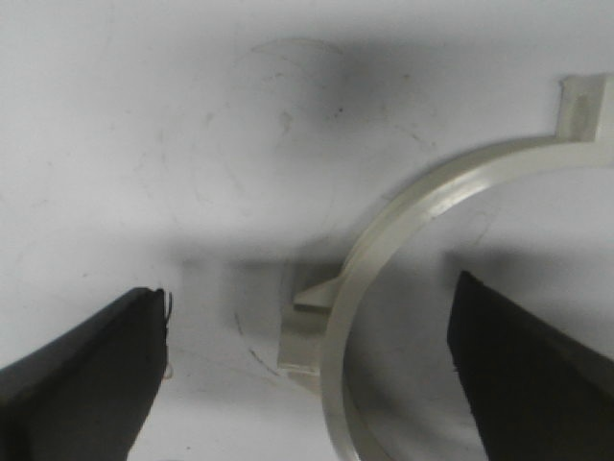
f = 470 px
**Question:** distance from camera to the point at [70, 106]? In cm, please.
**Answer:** 12.8 cm

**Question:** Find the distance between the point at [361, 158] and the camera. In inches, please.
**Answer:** 4.9 in

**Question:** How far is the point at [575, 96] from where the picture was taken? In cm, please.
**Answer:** 11.5 cm

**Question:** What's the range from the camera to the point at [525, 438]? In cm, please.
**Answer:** 8.3 cm

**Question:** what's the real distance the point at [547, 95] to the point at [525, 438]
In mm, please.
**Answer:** 81 mm

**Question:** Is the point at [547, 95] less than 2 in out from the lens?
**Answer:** No

